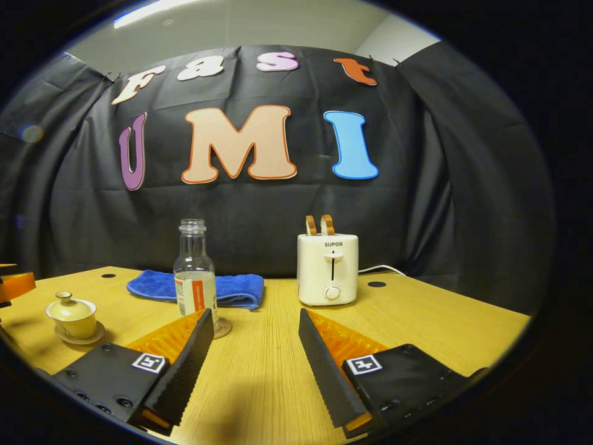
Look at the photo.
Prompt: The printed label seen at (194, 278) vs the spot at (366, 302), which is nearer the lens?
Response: the printed label seen at (194, 278)

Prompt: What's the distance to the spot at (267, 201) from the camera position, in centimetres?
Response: 58.9 centimetres

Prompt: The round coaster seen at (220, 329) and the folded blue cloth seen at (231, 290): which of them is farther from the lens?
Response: the folded blue cloth

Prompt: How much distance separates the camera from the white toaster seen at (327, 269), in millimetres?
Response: 370 millimetres

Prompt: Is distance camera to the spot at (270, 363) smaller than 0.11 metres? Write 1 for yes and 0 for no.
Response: 0

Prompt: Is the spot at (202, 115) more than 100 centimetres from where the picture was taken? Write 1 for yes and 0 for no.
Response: 0

